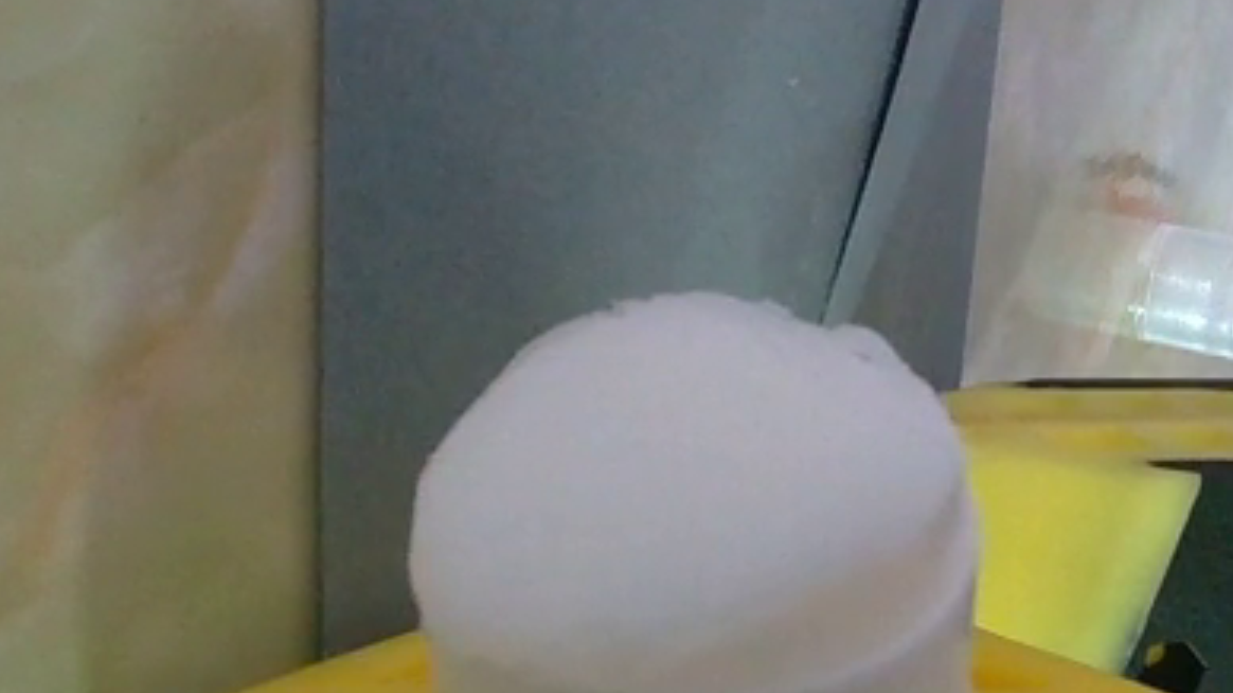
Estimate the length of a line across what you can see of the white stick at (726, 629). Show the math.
Physical size ≈ 2.2 cm
Edge pixels: (424, 632), (971, 628)
Apparent size = √((971 - 424)² + (632 - 628)²) = 547 px
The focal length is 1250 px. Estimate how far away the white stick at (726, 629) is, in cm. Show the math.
Distance = focal length × physical size / apparent size = 1250 × 2.2 / 547 = 5.0 cm
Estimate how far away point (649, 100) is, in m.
0.104
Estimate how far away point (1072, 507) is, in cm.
12.0
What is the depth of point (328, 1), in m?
0.075
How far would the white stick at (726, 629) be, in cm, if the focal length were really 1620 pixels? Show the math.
Distance = focal length × physical size / apparent size = 1620 × 2.2 / 547 = 6.5 cm
